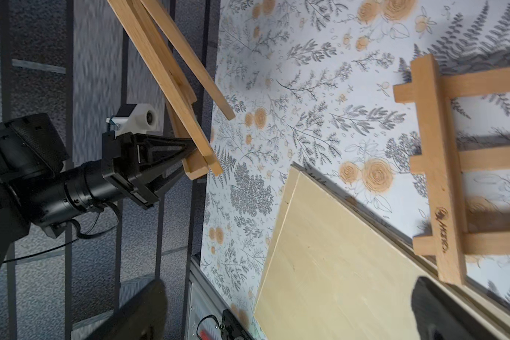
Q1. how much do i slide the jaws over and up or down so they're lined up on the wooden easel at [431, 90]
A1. right by 130 mm, up by 30 mm

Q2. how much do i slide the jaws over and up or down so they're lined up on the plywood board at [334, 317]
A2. right by 65 mm, down by 270 mm

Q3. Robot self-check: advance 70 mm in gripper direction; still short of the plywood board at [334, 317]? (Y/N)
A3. Y

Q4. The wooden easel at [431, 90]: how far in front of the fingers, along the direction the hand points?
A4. about 166 mm

